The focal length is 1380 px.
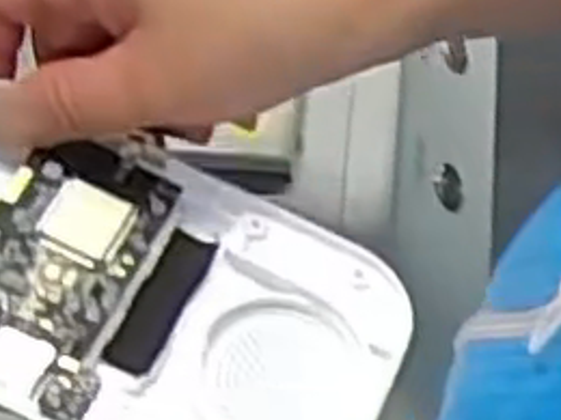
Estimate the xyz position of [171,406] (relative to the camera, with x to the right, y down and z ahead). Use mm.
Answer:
(-33, 60, 424)

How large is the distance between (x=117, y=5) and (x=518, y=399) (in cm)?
19.8

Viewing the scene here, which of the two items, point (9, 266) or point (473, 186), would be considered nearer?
point (9, 266)

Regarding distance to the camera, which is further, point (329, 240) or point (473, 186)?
point (473, 186)

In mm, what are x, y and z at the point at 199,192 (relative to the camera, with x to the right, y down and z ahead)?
(-27, -6, 462)

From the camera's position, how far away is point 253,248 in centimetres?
45.4

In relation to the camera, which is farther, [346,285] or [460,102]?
[460,102]

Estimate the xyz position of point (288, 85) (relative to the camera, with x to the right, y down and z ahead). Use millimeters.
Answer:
(2, -39, 433)

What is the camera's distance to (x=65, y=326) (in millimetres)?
435

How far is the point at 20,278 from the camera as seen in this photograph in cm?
44.1

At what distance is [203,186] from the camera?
0.46 m

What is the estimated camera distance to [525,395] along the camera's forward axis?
0.971 ft

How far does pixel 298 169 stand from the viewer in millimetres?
577

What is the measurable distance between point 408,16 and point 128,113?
0.09 m

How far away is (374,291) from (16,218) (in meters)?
0.12

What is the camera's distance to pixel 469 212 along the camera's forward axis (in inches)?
24.37

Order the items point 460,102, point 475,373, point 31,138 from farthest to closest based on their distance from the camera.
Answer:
point 460,102, point 31,138, point 475,373

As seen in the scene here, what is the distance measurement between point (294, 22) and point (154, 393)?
0.12 meters

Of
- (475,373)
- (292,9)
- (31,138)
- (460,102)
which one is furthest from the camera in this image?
(460,102)

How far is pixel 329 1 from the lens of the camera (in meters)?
0.41

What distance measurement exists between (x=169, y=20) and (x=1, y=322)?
0.349 feet

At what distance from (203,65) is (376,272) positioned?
0.290ft

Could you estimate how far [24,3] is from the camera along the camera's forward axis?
450 mm
